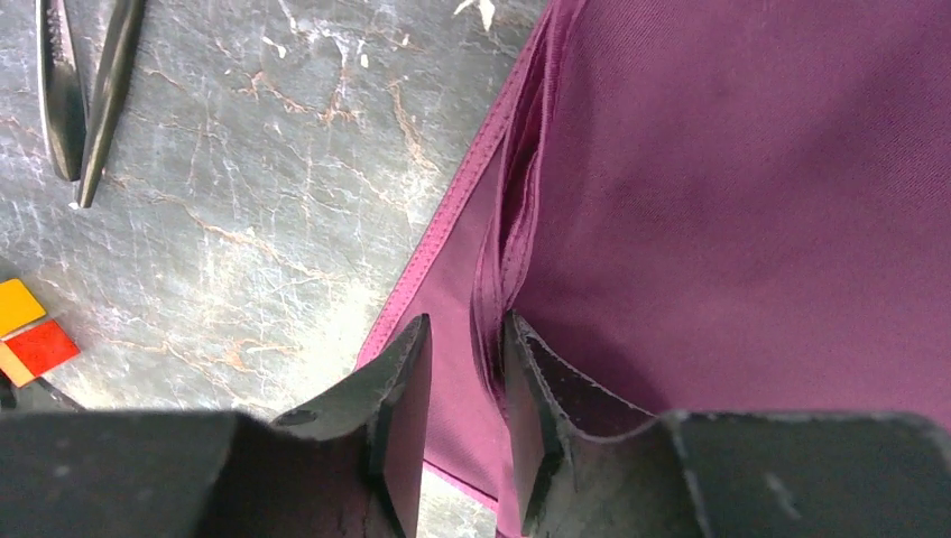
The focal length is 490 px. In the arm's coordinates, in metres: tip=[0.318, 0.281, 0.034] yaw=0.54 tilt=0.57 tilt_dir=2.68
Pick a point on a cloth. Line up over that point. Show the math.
Cloth: pixel (694, 207)
Going straight down, the gripper lands at: (483, 302)
Offset right in the image: about 0.059 m
Offset up in the image: about 0.037 m
Image right, in the arm's axes = (cos(yaw), sin(yaw)) = (cos(0.54), sin(0.54)) = (0.858, 0.514)
Image up, in the arm's axes = (-sin(yaw), cos(yaw)) = (-0.514, 0.858)
Move = offset right * image right + offset up * image up = 0.059 * (0.858, 0.514) + 0.037 * (-0.514, 0.858) = (0.032, 0.062) m
Target = tip + move = (0.318, 0.281) + (0.032, 0.062) = (0.350, 0.343) m
Distance to move = sqrt(0.032^2 + 0.062^2) = 0.070 m
Lined up before the move (within 0.02 m)? 0.070 >= 0.02, so no
